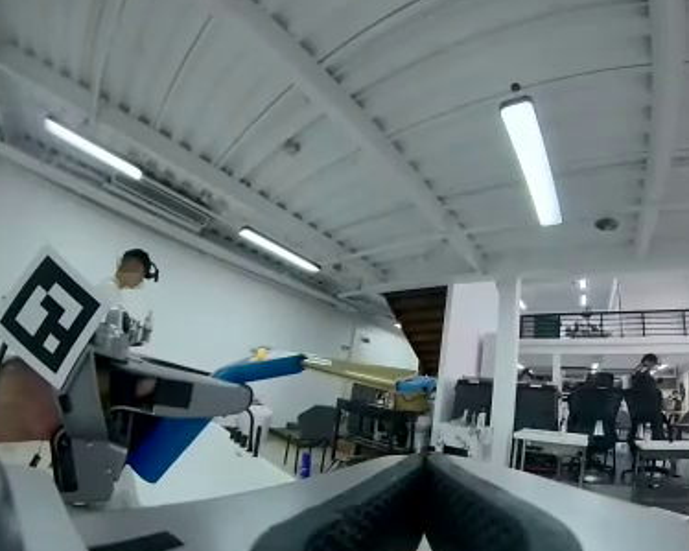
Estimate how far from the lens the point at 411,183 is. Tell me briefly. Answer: Close to 2.4m.
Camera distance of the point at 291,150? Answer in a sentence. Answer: The point at 291,150 sits about 2.7m away.
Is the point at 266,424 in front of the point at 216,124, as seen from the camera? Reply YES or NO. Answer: NO
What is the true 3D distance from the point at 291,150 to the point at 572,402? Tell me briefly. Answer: roughly 3.9m
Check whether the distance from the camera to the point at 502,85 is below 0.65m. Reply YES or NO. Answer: NO
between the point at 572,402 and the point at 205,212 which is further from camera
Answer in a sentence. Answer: My answer is the point at 205,212.
